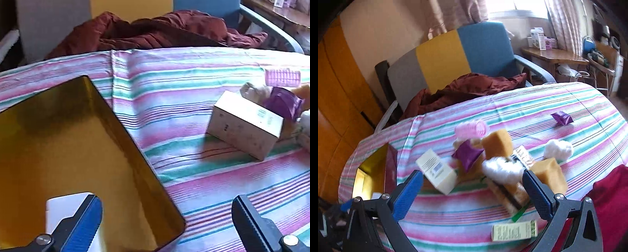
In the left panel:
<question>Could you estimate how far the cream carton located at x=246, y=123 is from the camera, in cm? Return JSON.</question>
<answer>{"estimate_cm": 25.7}</answer>
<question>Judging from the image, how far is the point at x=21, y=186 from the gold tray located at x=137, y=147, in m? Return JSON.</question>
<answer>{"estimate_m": 0.182}</answer>
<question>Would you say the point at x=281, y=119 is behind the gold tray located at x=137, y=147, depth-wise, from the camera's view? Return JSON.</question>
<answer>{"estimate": true}</answer>
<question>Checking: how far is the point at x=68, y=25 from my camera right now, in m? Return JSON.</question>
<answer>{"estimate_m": 0.845}</answer>
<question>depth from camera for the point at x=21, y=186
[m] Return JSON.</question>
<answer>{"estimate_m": 0.244}</answer>
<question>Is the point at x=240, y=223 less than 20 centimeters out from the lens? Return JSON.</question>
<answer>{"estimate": true}</answer>
